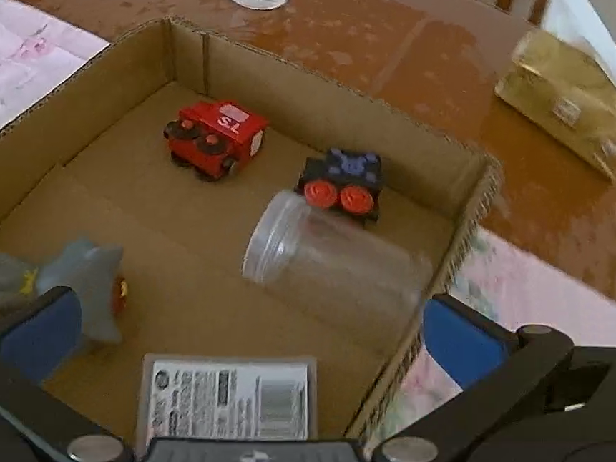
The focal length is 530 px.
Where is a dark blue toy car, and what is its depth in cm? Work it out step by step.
Pixel: (343, 182)
Edges: (298, 179), (380, 189)
Apparent size = √((380 − 298)² + (189 − 179)²) = 83 px
Physical size ≈ 4.9 cm
Distance = focal length × physical size / apparent size = 530 × 4.9 / 83 = 31.3 cm
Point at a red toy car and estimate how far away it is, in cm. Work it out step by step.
Pixel: (216, 137)
Edges: (177, 115), (251, 159)
Apparent size = √((251 − 177)² + (159 − 115)²) = 86 px
Physical size ≈ 5.6 cm
Distance = focal length × physical size / apparent size = 530 × 5.6 / 86 = 34.5 cm
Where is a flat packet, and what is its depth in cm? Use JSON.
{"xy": [228, 397], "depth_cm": 24.1}
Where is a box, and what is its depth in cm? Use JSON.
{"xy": [6, 168], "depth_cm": 29.9}
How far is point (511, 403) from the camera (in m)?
0.064
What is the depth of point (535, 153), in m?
0.392
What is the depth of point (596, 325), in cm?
29.1
